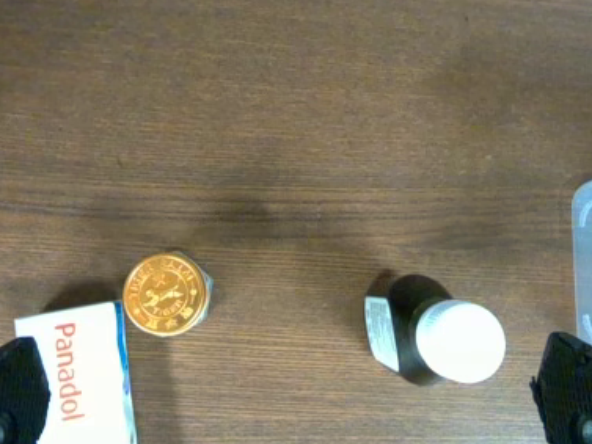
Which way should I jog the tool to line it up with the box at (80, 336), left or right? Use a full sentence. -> Horizontally, the box at (80, 336) is offset from the gripper to the left.
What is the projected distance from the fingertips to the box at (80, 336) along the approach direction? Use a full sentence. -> In the pointing direction, the distance still to close between the jaws and the box at (80, 336) is 126 millimeters.
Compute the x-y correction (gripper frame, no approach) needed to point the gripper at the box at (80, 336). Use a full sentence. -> The in-plane displacement from the gripper axis to the box at (80, 336) amounts to 109 millimeters to the left and 111 millimeters down.
